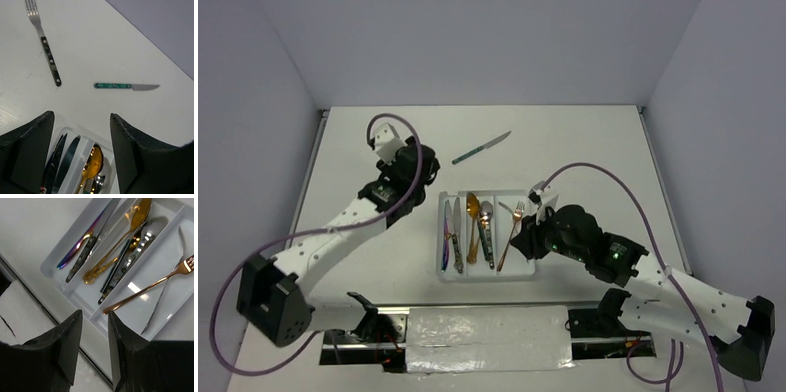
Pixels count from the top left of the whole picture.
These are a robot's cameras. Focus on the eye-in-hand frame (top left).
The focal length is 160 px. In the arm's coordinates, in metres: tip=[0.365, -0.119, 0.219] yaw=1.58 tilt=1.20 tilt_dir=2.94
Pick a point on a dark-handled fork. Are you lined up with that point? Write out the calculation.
Dark-handled fork: pixel (46, 51)
Going straight down, the gripper lands at: (36, 128)
Offset right in the image ≈ 0.003 m
Offset up in the image ≈ 0.168 m
Image right, in the arm's axes = (cos(yaw), sin(yaw)) = (cos(1.58), sin(1.58)) = (-0.009, 1.000)
Image up, in the arm's axes = (-sin(yaw), cos(yaw)) = (-1.000, -0.009)
Move = offset right × image right + offset up × image up = 0.003 × (-0.009, 1.000) + 0.168 × (-1.000, -0.009) = (-0.168, 0.001) m
Goal = tip + move = (0.365, -0.119) + (-0.168, 0.001) = (0.197, -0.118) m
Length of the move = √((-0.168)² + 0.001²) = 0.168 m
Lined up (within 0.02 m)? 0.168 ≥ 0.02, so no
